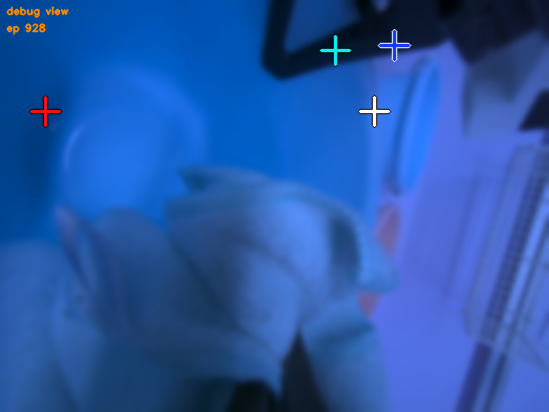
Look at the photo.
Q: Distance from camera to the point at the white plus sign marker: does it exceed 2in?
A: yes
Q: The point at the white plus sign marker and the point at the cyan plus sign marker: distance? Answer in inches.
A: The distance is about 2in.
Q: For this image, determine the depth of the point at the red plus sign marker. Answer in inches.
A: 6in from the camera.
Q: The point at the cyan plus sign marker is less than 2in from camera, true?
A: no
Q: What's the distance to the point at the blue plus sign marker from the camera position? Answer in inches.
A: Roughly 3in.
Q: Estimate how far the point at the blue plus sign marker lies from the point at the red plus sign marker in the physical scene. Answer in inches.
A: My estimate is 9in.
